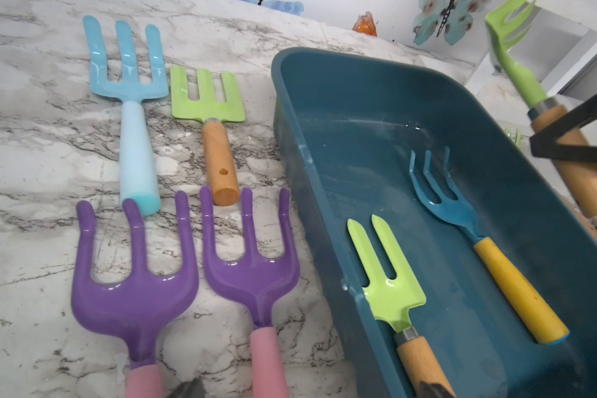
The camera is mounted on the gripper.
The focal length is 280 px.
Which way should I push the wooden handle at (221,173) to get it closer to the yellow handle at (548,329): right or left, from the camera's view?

right

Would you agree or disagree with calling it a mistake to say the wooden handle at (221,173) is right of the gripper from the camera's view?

agree

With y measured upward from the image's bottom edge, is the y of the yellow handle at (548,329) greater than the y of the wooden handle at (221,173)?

no

